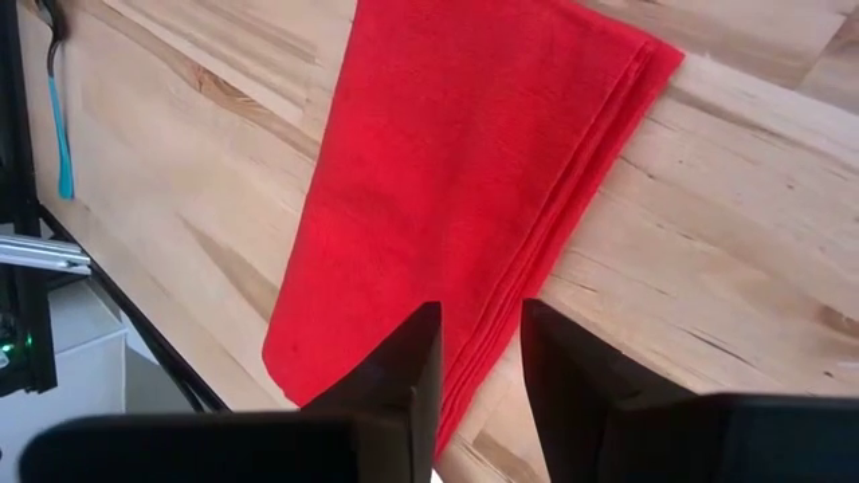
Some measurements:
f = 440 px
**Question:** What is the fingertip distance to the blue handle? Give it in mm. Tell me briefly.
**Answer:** The Euclidean distance from the gripper fingertips to the blue handle is 439 millimetres.

